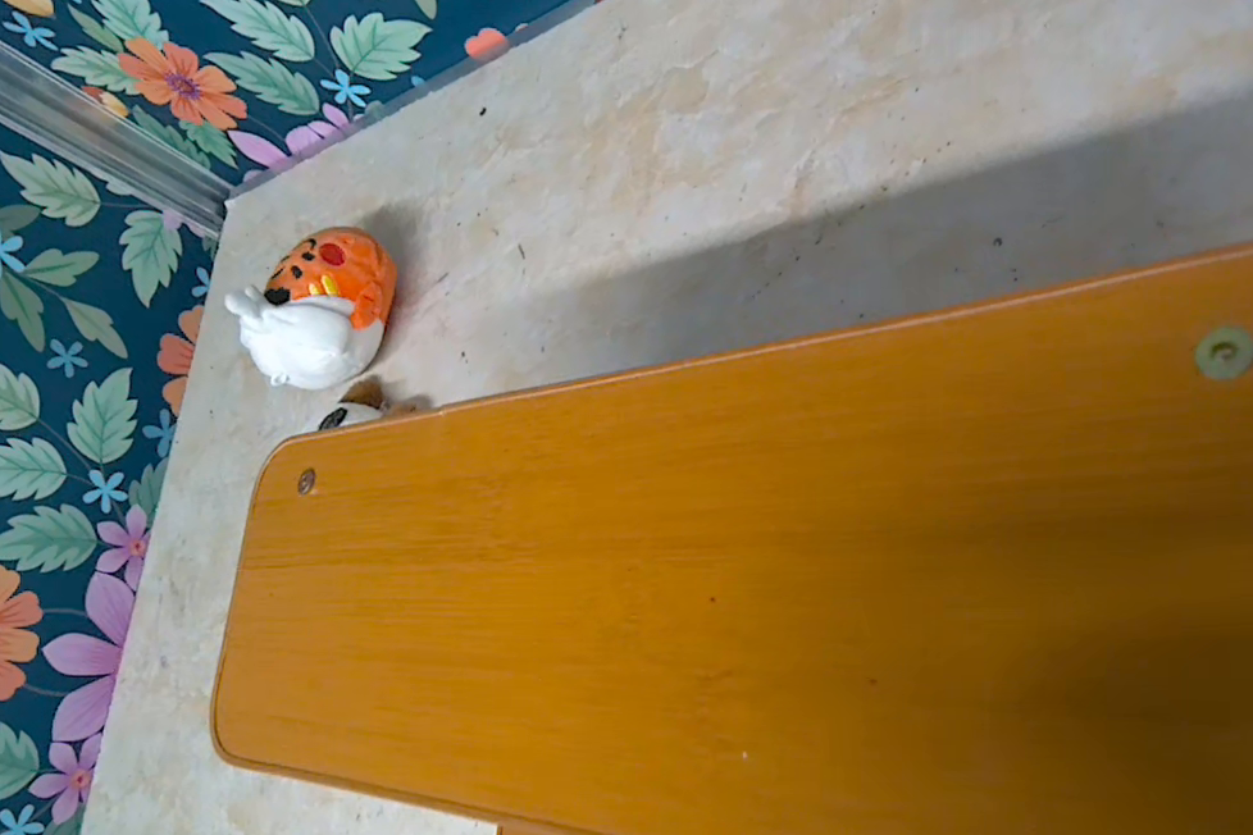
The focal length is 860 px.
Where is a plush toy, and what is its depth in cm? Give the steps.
Position in the image: (313, 318)
Edge pixels: (254, 362), (392, 264)
Span in the image = √((392 − 254)² + (362 − 264)²) = 169 px
Physical span ≈ 9.6 cm
Distance = focal length × physical span / span in the image = 860 × 9.6 / 169 = 48.9 cm
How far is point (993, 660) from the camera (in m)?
0.134
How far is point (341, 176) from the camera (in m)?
0.619
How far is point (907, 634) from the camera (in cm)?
14.4
